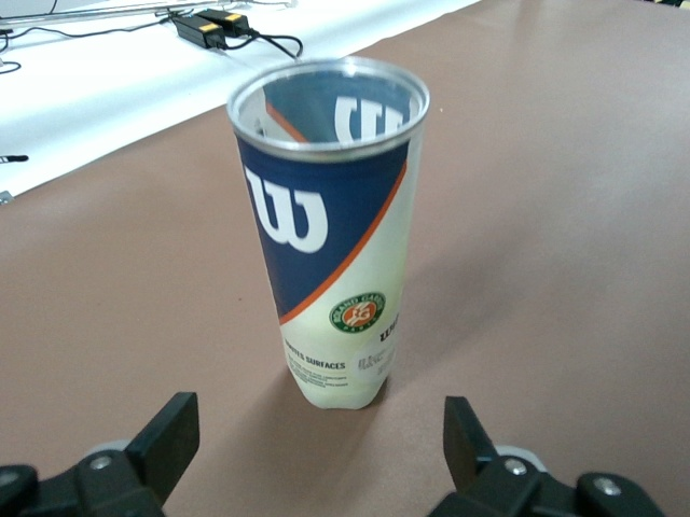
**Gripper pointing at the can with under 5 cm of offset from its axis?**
no

